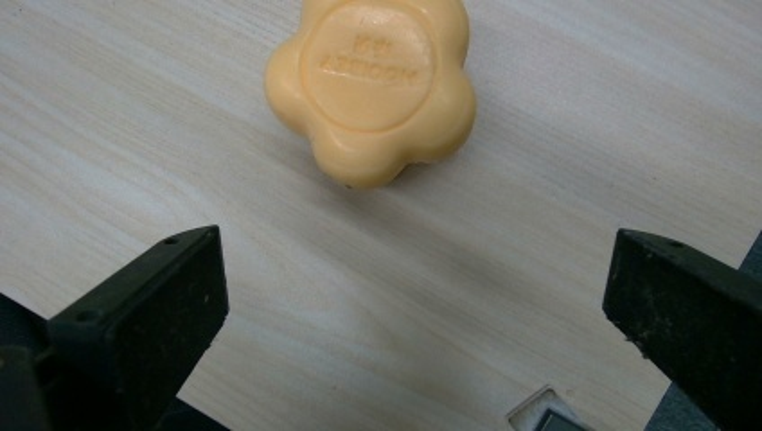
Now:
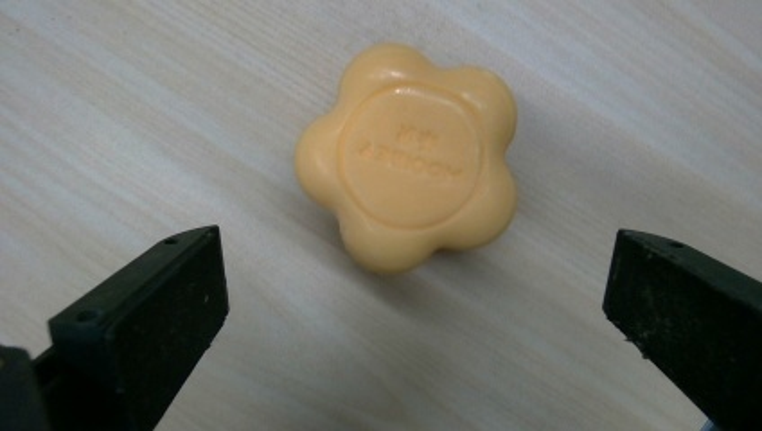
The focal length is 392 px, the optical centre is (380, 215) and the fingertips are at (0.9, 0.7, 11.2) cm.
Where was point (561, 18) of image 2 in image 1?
out of view
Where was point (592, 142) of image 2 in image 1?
[557, 60]
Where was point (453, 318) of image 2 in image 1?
[436, 243]
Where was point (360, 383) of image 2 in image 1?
[350, 314]
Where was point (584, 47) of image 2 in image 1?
out of view
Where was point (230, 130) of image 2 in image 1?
[213, 81]
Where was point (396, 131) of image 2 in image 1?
[353, 42]
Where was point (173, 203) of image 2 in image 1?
[166, 156]
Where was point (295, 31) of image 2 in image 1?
out of view
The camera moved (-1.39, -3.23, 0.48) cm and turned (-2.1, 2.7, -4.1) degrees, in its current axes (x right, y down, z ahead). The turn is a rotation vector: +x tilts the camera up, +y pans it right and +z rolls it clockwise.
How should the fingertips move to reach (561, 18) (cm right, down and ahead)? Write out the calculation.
Same point in image 1: out of view, so can't triangulate
Depth ≈ 13.9 cm
Right of the camera = (x - centre x) · depth / focal length = (561 - 380) · 13.9 / 392 = 6.4 cm
Down from the camera = (y - centre y) · depth / focal length = (18 - 215) · 13.9 / 392 = -7.0 cm
From the fingertips = (right, down, depth) - fingertips = (6.4, -7.0, 13.9) - (0.9, 0.7, 11.2) = (5.5, -7.7, 2.7) cm
Is that point where the fingertips would close? no
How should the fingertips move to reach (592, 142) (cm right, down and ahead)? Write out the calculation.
Same point in image 1: (557, 60)
Lens distortion: small
With the camera's turn undone = (557, 60) rotated by (2.1, -2.7, 4.1) degrees = (549, 59)
Shift in y = 59 - 142 = -83 px
Pixels from centre = 59 - 215 = -156 px
Depth = (focal length · move down - pixels from centre · move ahead) / shift = (392 · (-3.23) - (-156) · 0.48) / (-83) = (-1266.16 - (-74.88)) / (-83) = -1191.28 / (-83) = 14.4 cm
Right of the camera = (x - centre x) · depth / focal length = (592 - 380) · 14.4 / 392 = 7.8 cm
Down from the camera = (y - centre y) · depth / focal length = (142 - 215) · 14.4 / 392 = -2.7 cm
From the fingertips = (right, down, depth) - fingertips = (7.8, -2.7, 14.4) - (0.9, 0.7, 11.2) = (6.9, -3.4, 3.2) cm
Is that point where the fingertips would close? no
